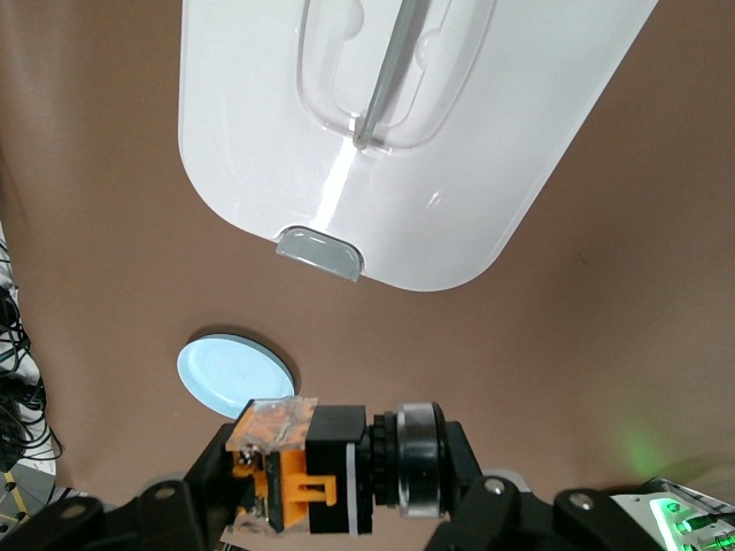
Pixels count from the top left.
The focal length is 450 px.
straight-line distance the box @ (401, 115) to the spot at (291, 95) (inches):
2.7
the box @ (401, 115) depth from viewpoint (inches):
10.7
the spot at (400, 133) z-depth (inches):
11.0
